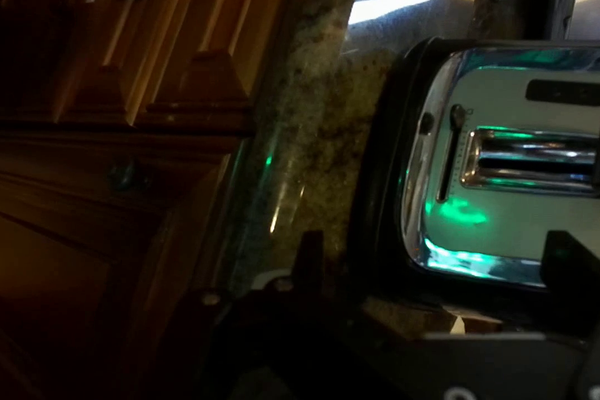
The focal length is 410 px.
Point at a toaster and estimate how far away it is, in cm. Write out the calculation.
Position in the image: (538, 136)
Edge pixels: (526, 313), (531, 42)
Apparent span = √((531 − 526)² + (313 − 42)²) = 271 px
True span ≈ 14.3 cm
Depth = focal length × true span ÷ apparent span = 410 × 14.3 ÷ 271 = 21.6 cm
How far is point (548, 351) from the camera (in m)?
0.091
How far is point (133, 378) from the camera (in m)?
0.248
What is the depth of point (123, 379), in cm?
25.3
